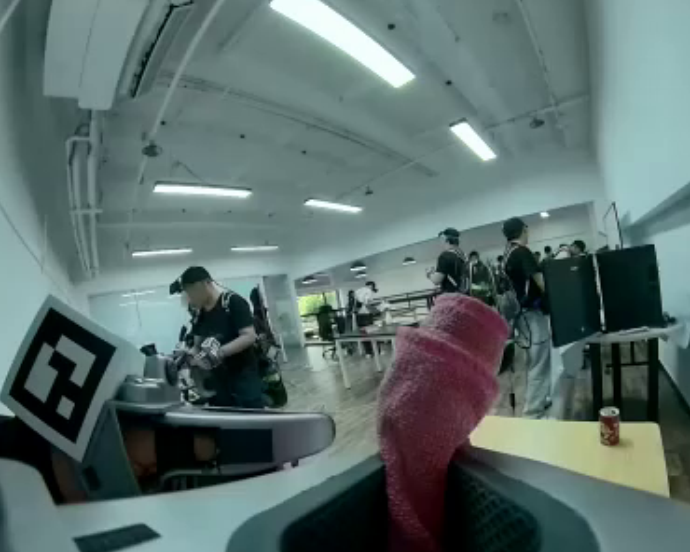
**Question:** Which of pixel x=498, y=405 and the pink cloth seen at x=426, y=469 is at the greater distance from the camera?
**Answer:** pixel x=498, y=405

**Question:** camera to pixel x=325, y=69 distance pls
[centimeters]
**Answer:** 259 cm

